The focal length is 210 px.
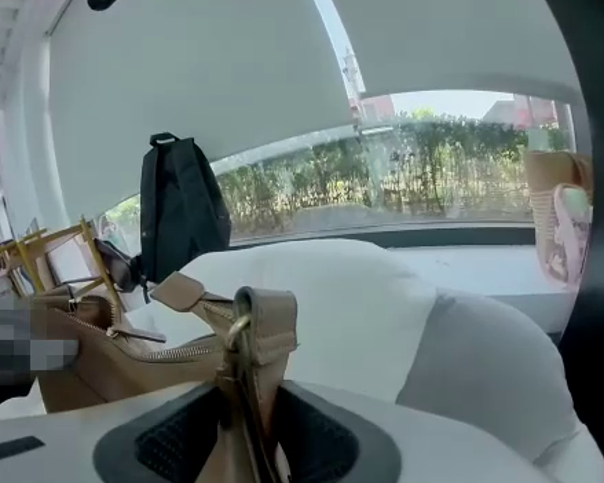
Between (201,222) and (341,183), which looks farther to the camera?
(341,183)

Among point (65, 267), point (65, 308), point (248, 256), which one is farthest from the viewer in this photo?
point (65, 267)

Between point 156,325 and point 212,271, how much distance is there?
156mm

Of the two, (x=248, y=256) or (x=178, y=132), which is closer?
(x=248, y=256)

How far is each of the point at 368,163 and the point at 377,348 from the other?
0.82 meters

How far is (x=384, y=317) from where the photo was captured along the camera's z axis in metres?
0.25

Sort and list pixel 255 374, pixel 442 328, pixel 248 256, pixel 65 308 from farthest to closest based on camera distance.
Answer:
pixel 248 256 → pixel 442 328 → pixel 65 308 → pixel 255 374

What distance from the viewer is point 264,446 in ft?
0.23

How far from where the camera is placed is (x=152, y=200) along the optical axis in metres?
0.56

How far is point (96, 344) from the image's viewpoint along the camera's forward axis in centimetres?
9.5

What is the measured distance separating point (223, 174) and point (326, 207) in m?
0.51

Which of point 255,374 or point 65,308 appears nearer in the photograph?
point 255,374

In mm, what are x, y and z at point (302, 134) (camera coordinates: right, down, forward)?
(9, -312, 594)

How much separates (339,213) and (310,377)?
86.0 centimetres

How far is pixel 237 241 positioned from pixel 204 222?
0.948 ft

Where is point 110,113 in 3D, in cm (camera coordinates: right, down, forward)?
(-81.9, -64.5, 64.7)

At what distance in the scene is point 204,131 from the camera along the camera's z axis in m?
0.62

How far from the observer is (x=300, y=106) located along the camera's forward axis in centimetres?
56.8

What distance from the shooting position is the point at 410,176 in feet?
2.93

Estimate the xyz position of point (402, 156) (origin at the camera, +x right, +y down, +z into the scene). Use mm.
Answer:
(427, -361, 861)

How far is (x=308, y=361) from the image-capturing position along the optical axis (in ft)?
0.81

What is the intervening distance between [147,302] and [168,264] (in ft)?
0.58

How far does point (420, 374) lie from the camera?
21.3cm
